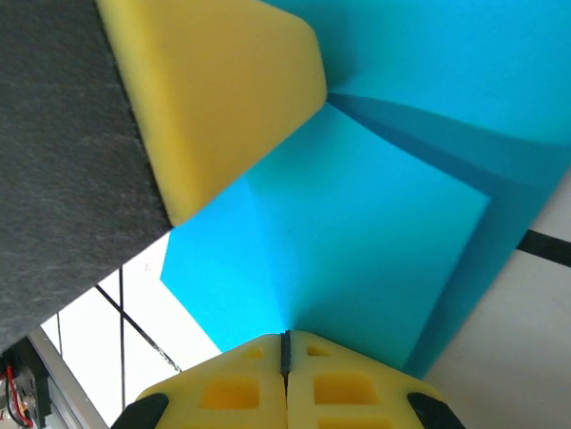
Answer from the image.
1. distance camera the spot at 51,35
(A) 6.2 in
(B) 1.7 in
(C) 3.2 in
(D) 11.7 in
B
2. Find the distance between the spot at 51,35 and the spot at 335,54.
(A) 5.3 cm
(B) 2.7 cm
A
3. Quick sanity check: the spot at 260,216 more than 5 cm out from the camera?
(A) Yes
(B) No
A
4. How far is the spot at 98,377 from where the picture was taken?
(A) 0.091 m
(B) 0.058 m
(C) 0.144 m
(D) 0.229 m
D
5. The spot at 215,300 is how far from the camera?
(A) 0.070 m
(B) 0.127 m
B
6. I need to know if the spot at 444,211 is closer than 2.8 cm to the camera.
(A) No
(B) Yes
A
